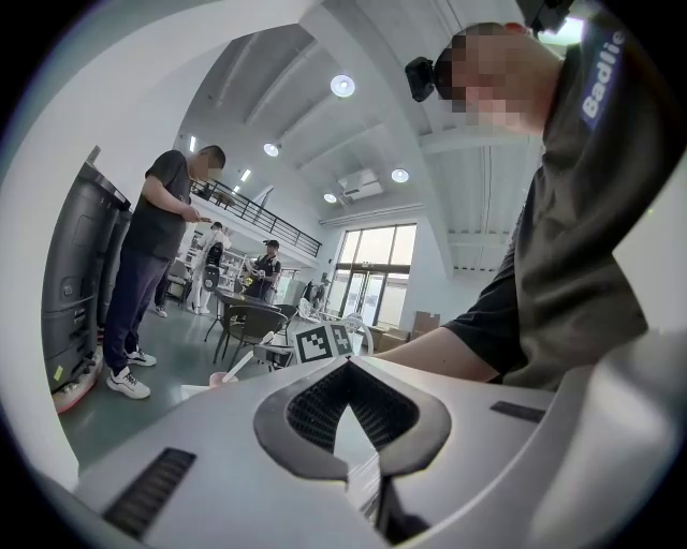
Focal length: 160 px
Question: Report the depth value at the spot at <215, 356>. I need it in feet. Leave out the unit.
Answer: 3.8

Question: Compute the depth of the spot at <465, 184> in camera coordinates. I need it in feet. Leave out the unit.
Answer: 5.0

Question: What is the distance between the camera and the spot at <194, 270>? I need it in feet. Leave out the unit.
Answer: 7.0

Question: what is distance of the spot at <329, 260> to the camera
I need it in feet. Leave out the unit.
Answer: 21.4

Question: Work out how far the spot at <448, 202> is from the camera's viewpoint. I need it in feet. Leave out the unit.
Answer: 6.2

